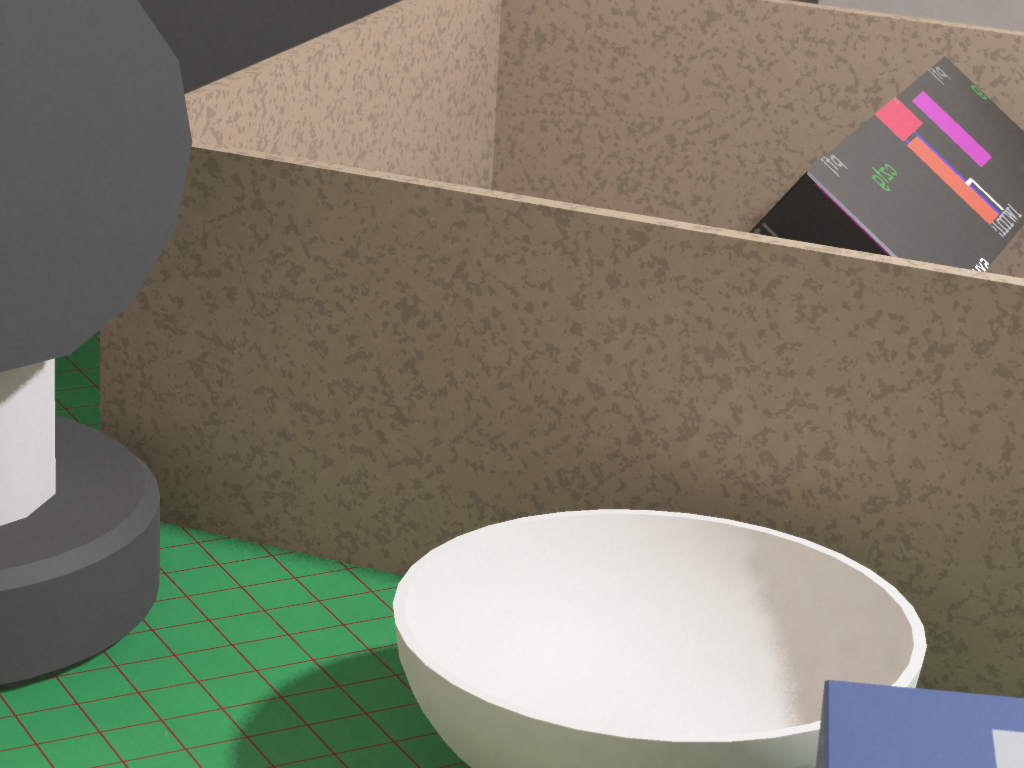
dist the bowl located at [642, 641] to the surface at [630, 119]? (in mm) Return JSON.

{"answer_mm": 358}

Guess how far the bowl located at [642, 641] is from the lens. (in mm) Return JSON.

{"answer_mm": 717}

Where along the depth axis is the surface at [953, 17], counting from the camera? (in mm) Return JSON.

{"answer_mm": 3364}

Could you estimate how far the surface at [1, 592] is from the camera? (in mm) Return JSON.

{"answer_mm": 689}

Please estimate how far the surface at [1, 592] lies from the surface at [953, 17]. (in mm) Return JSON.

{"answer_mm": 2812}

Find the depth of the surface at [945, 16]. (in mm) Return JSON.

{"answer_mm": 3367}

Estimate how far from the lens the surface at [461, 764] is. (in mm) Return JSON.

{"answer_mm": 678}

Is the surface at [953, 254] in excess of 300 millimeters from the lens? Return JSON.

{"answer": true}

